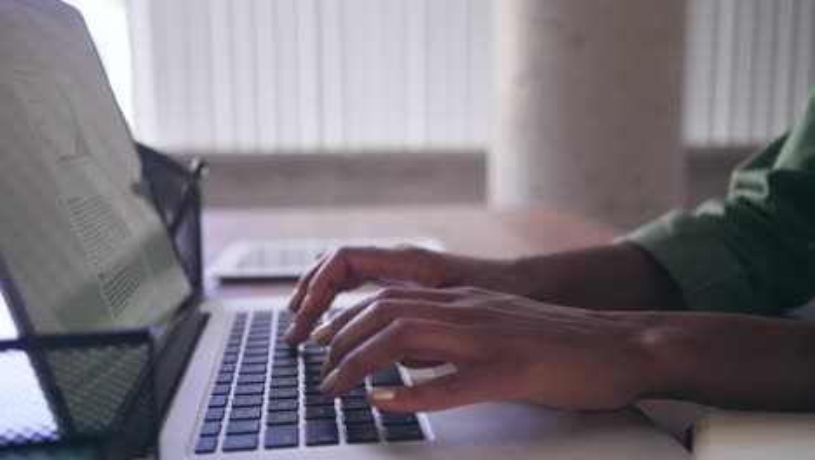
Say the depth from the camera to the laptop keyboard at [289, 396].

Approximately 22.5 inches.

